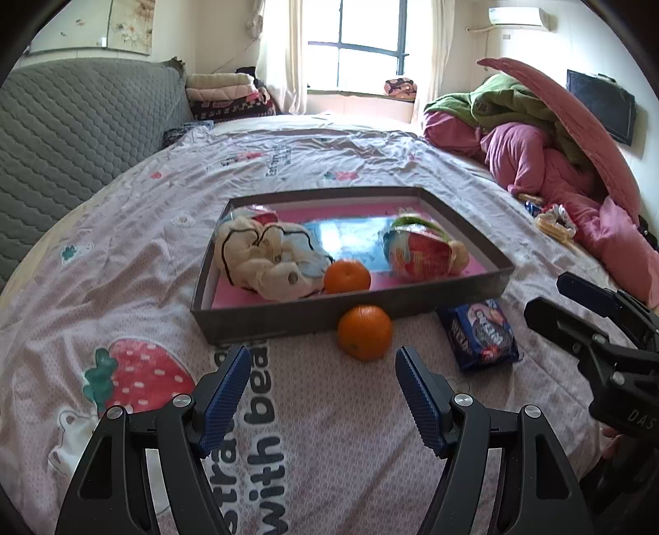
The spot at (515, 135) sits nineteen inches from the camera.
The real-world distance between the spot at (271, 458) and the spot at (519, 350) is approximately nine inches.
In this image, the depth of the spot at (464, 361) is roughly seven inches.
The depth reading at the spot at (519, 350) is seven inches.
